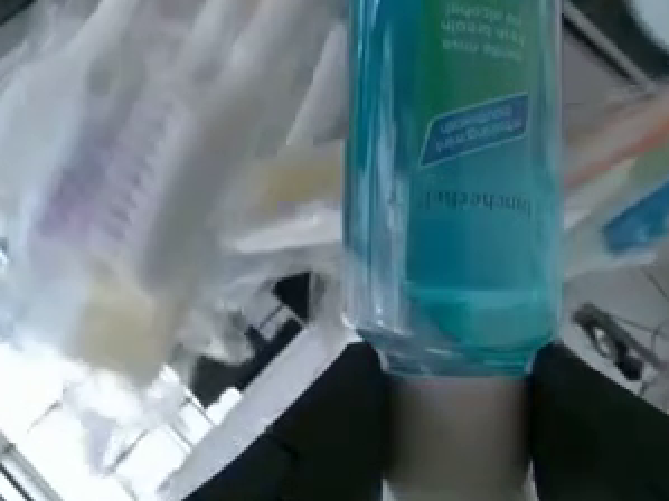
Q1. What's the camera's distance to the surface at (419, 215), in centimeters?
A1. 9.3 centimeters

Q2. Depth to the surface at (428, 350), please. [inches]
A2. 3.7 inches

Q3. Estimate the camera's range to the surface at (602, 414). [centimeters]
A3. 7.9 centimeters

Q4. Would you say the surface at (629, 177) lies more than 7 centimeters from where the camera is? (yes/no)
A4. yes

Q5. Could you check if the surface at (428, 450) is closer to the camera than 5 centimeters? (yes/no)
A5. no

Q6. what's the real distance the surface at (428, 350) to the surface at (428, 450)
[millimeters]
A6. 14 millimeters

